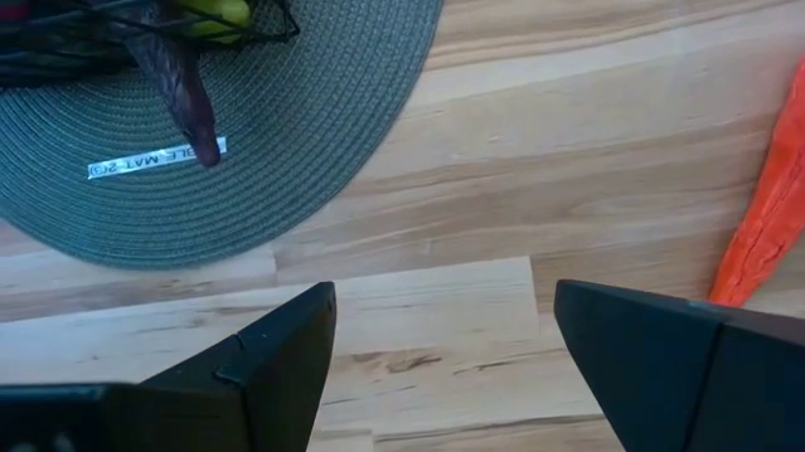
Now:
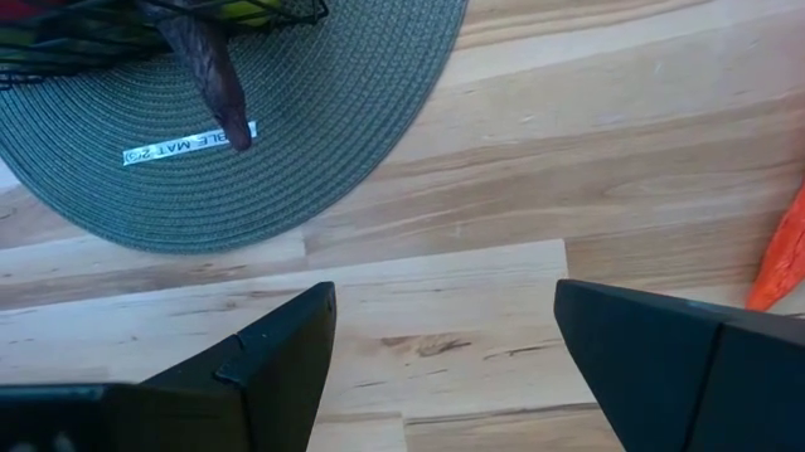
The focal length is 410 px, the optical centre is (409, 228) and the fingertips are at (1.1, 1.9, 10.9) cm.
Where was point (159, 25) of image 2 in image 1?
[125, 42]
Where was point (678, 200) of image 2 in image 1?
[637, 219]
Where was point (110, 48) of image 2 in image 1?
[75, 62]
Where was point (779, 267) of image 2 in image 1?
[730, 283]
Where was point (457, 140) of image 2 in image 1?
[428, 158]
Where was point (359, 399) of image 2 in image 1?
[330, 416]
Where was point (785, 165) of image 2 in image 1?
[735, 186]
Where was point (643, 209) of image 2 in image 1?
[605, 227]
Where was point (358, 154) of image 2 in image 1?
[329, 170]
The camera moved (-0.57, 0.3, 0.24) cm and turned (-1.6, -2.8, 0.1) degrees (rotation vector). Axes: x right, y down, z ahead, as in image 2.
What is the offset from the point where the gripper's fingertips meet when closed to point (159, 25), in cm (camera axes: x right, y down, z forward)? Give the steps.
In image 1: (125, 42)
Lens distortion: small
Without the rotation = (125, 42) rotated by (1.6, 2.8, -0.1) degrees = (150, 35)
Disparity in y = 35 - 25 = 10 px
Pixels from centre = 35 - 228 = -193 px
Depth = (focal length * move down - pixels from centre * move ahead) / disparity = (410 * 0.3 - (-193) * 0.24) / 10 = (123 - (-46.32)) / 10 = 169.32 / 10 = 16.9 cm
Right of the camera ≈ -10.5 cm
Down from the camera ≈ -8.5 cm
From the fingertips = (right, down, depth) - fingertips = (-10.5, -8.5, 16.9) - (1.1, 1.9, 10.9) = (-11.6, -10.4, 6.0) cm
Between the fingers? no
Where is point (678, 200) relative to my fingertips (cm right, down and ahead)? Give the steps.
In image 1: (637, 219)
Lens distortion: small, but there's too little parallax to triangulate reliably
Depth by eye ≈ 20.5 cm
Right of the camera ≈ 13.6 cm
Down from the camera ≈ -1.4 cm
From the fingertips = (right, down, depth) - fingertips = (13.6, -1.4, 20.5) - (1.1, 1.9, 10.9) = (12.5, -3.3, 9.6) cm
Between the fingers? no
